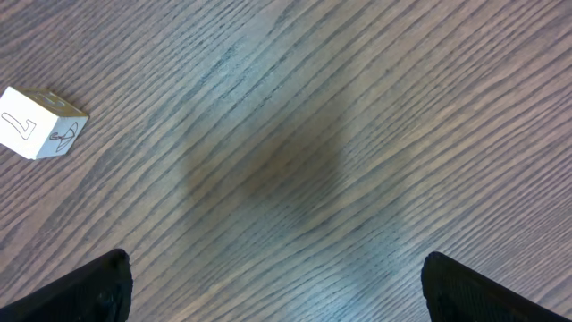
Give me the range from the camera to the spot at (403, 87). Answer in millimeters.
194

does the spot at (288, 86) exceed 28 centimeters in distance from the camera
no

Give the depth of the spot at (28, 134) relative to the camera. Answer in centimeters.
15.9

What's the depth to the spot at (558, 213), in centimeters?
21.3

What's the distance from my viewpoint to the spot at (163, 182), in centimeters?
19.6

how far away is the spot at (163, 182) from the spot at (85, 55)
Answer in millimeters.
94

